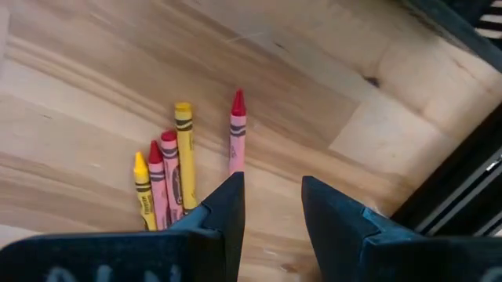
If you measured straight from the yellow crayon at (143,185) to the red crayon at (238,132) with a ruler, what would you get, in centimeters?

6.3 cm

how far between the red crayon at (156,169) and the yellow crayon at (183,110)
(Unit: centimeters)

3.8 cm

